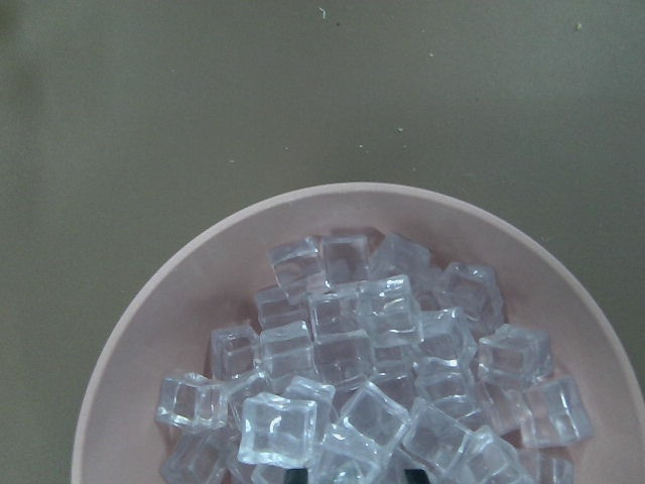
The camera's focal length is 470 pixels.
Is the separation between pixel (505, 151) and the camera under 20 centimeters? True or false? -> false
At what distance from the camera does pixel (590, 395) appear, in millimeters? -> Estimated at 184 millimeters.
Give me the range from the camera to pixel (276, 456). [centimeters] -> Pixel (276, 456) sits about 17.2 centimeters away.
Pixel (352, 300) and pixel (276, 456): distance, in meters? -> About 0.070 meters, straight-line.
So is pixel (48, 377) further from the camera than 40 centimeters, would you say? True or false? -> false
